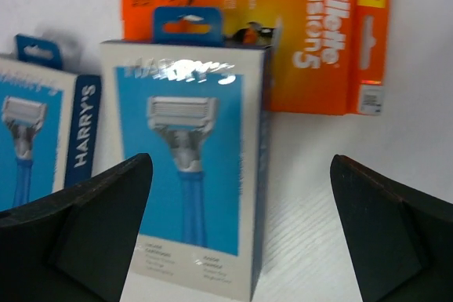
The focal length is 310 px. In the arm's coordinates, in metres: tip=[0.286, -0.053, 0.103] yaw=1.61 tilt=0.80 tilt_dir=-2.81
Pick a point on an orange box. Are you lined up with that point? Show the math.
Orange box: pixel (313, 8)
Where the gripper would land, going straight down: (257, 139)
Error right in the image ~ 0.031 m
Error up in the image ~ 0.085 m
Image right, in the arm's axes = (cos(yaw), sin(yaw)) = (cos(1.61), sin(1.61)) = (-0.039, 0.999)
Image up, in the arm's axes = (-sin(yaw), cos(yaw)) = (-0.999, -0.039)
Move = error right * image right + error up * image up = 0.031 * (-0.039, 0.999) + 0.085 * (-0.999, -0.039) = (-0.086, 0.028) m
Target = tip + move = (0.286, -0.053) + (-0.086, 0.028) = (0.200, -0.025) m
Length of the move = sqrt((-0.086)**2 + 0.028**2) = 0.090 m
Lined up (within 0.02 m)? 0.090 >= 0.02, so no
